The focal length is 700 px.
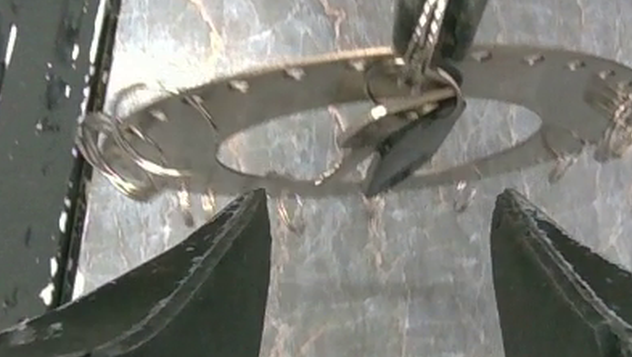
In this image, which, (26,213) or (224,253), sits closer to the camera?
(224,253)

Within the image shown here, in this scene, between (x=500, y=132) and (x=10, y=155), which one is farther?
(x=500, y=132)

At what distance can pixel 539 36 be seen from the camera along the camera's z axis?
0.378m

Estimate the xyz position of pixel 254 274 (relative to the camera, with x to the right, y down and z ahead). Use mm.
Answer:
(-11, 18, 137)

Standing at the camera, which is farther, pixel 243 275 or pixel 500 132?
pixel 500 132

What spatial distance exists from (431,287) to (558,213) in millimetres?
81

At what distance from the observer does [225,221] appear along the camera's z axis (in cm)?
12.7

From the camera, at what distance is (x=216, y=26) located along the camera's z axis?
14.13 inches

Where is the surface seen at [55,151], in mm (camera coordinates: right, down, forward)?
(-122, -13, 342)

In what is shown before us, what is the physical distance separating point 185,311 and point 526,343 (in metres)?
0.058

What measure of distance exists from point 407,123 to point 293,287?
0.224m

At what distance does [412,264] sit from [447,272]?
1.9 cm

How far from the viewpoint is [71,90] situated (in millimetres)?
347

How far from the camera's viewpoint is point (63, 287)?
33.6 centimetres

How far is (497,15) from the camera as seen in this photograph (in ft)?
1.237

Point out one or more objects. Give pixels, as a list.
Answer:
- key (410,150)
- keyring (176,127)

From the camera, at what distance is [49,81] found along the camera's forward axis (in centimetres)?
34.6

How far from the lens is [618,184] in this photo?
1.219ft
